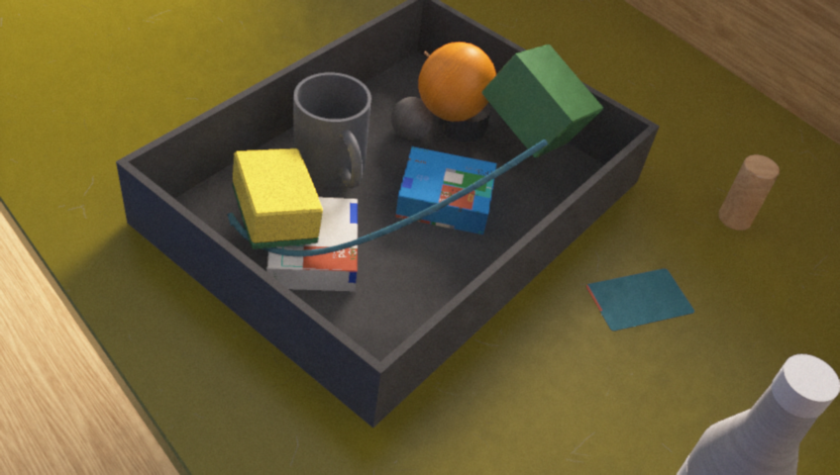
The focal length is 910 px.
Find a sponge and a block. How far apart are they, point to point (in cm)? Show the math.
Sponge: at (276, 198), depth ≈ 75.2 cm
Block: at (541, 99), depth ≈ 83.4 cm
Offset across the image ≈ 24.8 cm
Depth offset = 83.4 - 75.2 = 8.2 cm
Straight-line distance = √(offset across the image² + depth offset²) = √(24.8² + 8.2²) = 26.1 cm
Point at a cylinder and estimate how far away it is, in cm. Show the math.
Position in the image: (748, 192)
Edges: (731, 226), (767, 157)
Span in the image = √((767 - 731)² + (226 - 157)²) = 78 px
Real span ≈ 7.6 cm
Depth = focal length · real span / span in the image = 910 · 7.6 / 78 = 88.7 cm
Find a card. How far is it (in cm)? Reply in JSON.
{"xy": [639, 299], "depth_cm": 82.1}
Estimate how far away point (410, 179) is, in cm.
84.8
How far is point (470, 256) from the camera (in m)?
0.830
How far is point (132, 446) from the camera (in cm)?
149.5
